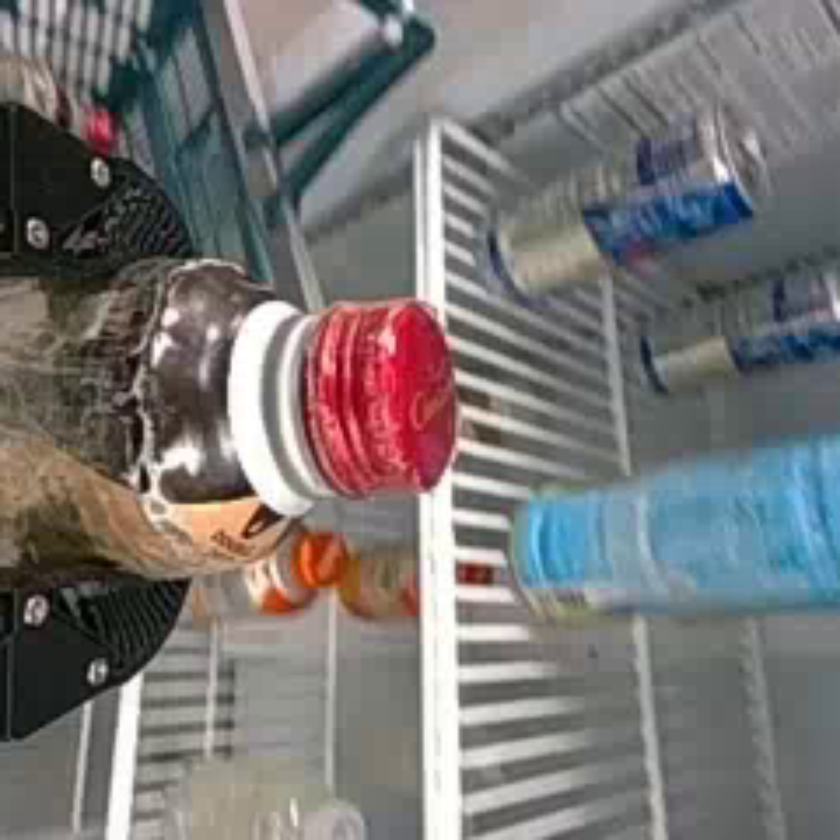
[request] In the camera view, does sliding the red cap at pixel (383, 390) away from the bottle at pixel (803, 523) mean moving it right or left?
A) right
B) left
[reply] B) left
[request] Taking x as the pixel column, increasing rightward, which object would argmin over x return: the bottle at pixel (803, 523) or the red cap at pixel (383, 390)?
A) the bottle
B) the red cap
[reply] B) the red cap
